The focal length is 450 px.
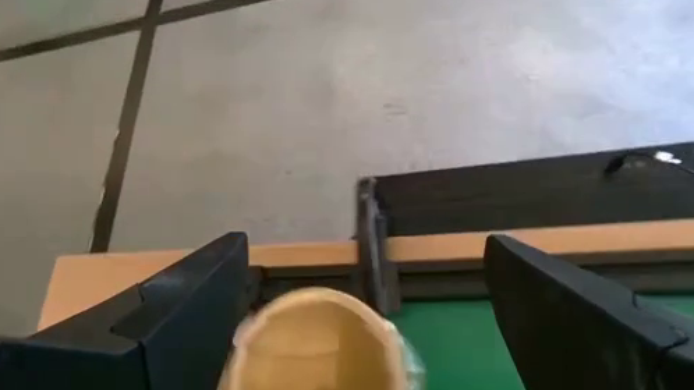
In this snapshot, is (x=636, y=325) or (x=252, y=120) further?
(x=252, y=120)

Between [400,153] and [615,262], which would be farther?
[400,153]

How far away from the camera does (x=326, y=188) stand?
1243 mm

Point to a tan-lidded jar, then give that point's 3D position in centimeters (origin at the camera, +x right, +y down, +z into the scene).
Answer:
(310, 364), at (-1.2, 5.5, 14.7)

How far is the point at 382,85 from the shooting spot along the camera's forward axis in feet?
4.37

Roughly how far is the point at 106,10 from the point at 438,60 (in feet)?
4.66

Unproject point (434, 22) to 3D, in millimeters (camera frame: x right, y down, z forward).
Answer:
(263, -525, 1374)

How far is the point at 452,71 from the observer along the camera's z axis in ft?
4.25

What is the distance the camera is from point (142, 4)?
1.76m

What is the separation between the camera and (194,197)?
52.52 inches

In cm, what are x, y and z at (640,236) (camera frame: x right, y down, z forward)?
(14.6, 2.0, 23.3)

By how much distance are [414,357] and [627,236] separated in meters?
0.12

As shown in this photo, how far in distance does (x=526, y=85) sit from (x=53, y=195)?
153.1 cm

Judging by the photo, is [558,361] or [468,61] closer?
[558,361]

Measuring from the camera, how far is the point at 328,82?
1383 millimetres

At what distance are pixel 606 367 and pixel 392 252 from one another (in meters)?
0.19

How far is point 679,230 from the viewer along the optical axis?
233mm

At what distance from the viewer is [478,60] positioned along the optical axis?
4.228ft
